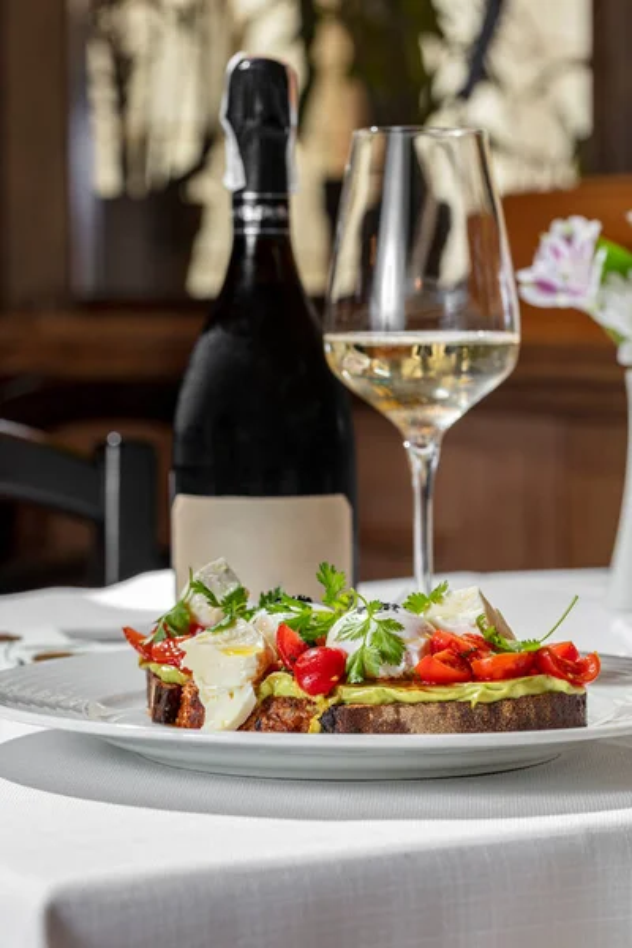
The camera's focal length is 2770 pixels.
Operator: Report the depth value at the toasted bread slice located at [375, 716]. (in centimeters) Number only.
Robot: 100.9
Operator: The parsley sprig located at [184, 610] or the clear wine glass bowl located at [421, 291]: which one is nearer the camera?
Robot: parsley sprig
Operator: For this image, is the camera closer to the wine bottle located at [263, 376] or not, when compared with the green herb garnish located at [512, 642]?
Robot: no
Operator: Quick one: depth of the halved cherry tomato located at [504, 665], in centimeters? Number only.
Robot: 101.6
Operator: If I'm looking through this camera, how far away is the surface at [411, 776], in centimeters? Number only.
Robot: 102.6
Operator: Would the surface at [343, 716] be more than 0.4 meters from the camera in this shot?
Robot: yes
